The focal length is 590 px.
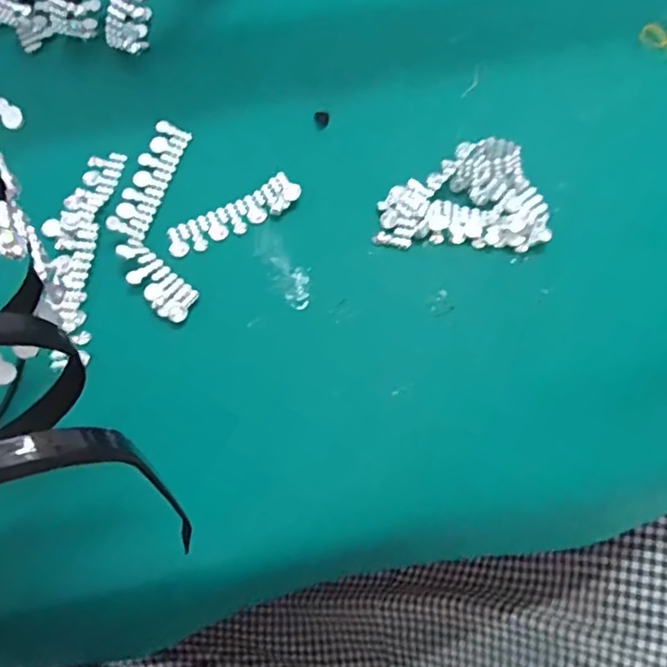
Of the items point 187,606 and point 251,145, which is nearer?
point 187,606

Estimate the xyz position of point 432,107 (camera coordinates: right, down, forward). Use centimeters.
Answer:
(6.1, -13.9, 36.4)

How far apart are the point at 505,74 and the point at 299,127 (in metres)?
0.136

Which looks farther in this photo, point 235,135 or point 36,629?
point 235,135

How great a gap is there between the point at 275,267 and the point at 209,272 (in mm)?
37

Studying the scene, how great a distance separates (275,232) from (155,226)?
68 mm

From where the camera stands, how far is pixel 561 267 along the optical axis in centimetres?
33.7

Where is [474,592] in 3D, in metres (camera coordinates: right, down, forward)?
(0.104, 0.191, 0.436)

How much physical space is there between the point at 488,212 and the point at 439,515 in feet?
0.574

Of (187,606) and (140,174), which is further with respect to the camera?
(140,174)

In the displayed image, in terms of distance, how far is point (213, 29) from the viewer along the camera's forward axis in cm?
38.9

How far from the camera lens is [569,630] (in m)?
0.387

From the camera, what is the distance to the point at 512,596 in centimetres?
42.0

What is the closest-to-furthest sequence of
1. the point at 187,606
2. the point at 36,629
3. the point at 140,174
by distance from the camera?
1. the point at 36,629
2. the point at 187,606
3. the point at 140,174

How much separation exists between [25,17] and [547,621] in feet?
1.673

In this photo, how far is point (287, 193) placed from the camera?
0.340 m

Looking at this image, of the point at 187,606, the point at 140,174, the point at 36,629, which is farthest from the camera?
the point at 140,174

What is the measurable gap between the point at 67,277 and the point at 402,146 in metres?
0.206

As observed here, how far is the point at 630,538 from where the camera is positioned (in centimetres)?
37.8

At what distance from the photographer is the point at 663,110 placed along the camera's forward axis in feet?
1.208

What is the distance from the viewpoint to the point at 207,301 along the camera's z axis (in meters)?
0.324

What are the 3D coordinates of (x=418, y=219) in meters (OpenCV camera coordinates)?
(0.048, -0.065, 0.334)

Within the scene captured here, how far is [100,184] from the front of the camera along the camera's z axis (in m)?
0.348
